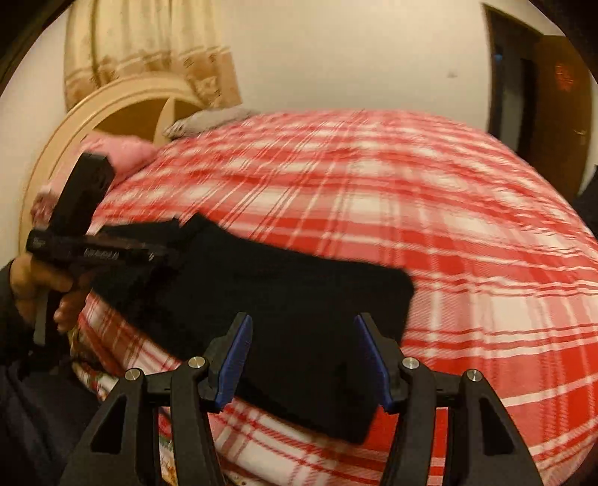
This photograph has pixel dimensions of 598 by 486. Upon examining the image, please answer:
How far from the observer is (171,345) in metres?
0.195

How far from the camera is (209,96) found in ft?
4.307

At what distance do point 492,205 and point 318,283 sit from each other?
1.185ft

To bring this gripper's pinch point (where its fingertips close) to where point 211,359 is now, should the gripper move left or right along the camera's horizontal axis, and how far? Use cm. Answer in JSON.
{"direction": "left", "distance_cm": 3.5}

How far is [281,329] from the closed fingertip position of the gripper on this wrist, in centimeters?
5.1

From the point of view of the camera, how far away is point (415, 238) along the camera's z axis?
24.6 centimetres

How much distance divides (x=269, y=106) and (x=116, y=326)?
231.8cm

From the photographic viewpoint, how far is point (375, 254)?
0.778 feet

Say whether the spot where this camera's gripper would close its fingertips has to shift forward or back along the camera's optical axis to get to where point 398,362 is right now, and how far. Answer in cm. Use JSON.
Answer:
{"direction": "back", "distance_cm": 5.6}

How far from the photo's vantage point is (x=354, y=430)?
11.8 cm

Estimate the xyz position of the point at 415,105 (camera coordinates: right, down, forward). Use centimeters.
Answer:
(109.0, -144.8, 164.5)

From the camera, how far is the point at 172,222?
12.76 inches

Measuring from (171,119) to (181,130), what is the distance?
0.173m

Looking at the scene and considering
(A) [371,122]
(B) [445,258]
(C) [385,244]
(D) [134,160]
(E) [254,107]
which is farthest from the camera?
(E) [254,107]

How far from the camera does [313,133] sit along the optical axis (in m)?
0.721

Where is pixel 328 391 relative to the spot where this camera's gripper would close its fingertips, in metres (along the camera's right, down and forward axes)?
(0.017, 0.051, 0.002)

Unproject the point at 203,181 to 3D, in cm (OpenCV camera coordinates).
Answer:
(-22.5, -17.5, 47.6)

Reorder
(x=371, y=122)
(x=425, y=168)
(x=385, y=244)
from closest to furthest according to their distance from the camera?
(x=385, y=244)
(x=425, y=168)
(x=371, y=122)

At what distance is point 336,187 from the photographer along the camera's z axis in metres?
0.374

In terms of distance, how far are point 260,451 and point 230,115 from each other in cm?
163.0

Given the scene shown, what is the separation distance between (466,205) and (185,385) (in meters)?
0.410

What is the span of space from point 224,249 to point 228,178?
0.269 meters

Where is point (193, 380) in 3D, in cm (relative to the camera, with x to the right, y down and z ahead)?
(-3.7, 4.1, 6.3)

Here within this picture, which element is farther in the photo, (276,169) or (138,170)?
(138,170)

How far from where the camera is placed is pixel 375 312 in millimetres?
174

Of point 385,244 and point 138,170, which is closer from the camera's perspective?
point 385,244

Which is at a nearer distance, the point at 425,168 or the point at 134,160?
the point at 425,168
